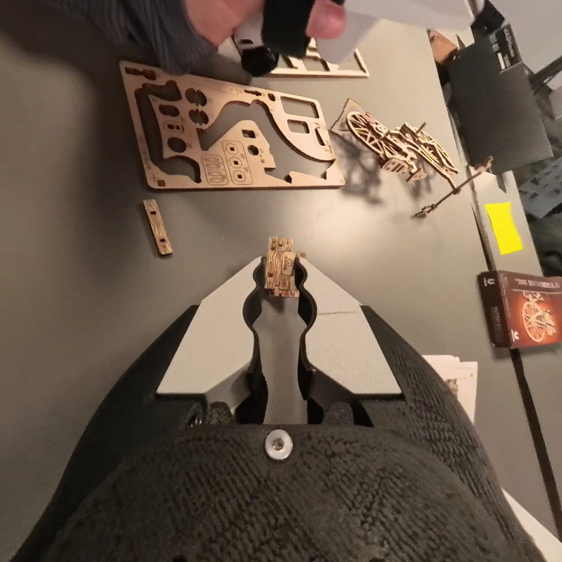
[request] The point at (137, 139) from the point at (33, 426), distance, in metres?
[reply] 0.164
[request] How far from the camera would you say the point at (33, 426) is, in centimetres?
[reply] 10.7
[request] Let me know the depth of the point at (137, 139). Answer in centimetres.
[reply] 15.1
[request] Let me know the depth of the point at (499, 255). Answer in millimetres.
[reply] 342
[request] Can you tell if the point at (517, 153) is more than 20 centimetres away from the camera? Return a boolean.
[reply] true
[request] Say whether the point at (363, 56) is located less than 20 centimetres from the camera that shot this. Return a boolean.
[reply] false
